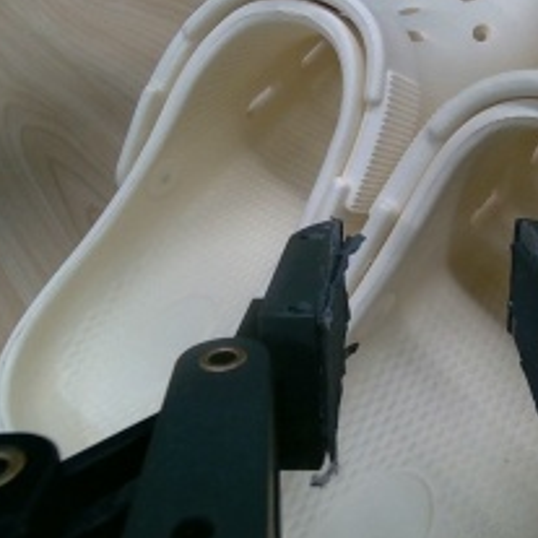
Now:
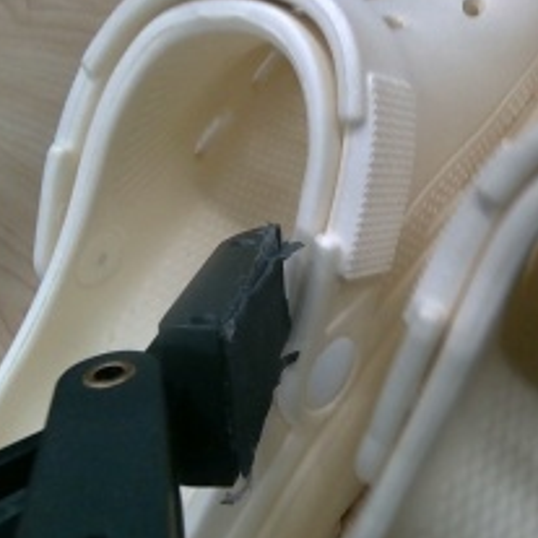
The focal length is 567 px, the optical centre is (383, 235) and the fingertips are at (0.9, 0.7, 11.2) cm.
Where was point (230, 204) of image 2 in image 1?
[267, 156]
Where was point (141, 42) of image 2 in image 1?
[231, 21]
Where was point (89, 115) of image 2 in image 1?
[179, 67]
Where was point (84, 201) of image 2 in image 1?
[162, 132]
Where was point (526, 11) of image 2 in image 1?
[522, 43]
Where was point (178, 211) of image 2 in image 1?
[226, 155]
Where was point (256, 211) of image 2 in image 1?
[287, 166]
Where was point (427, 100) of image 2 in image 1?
[429, 95]
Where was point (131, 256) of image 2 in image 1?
[186, 181]
